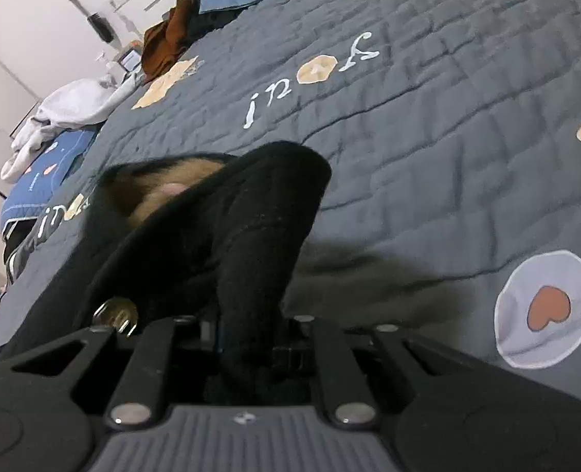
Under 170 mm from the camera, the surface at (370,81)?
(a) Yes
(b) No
(b)
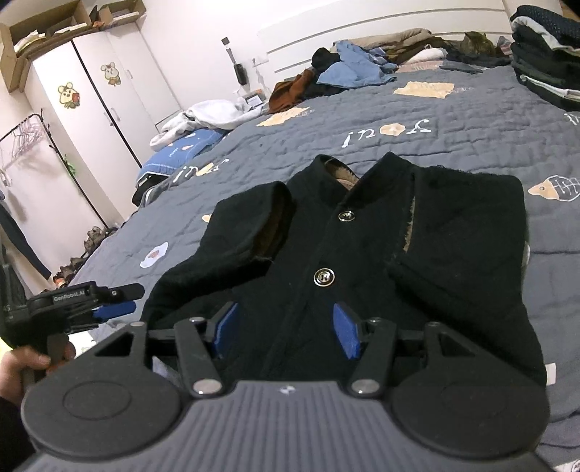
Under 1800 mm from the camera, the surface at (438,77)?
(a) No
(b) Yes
(b)
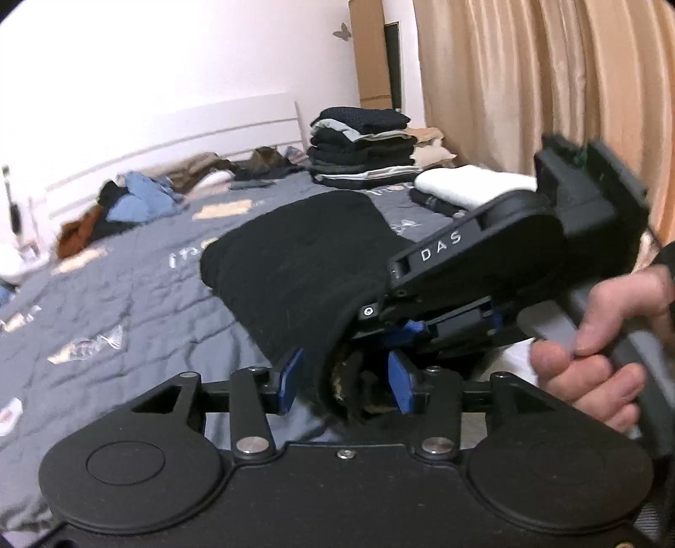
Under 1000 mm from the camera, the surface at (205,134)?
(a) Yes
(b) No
(b)
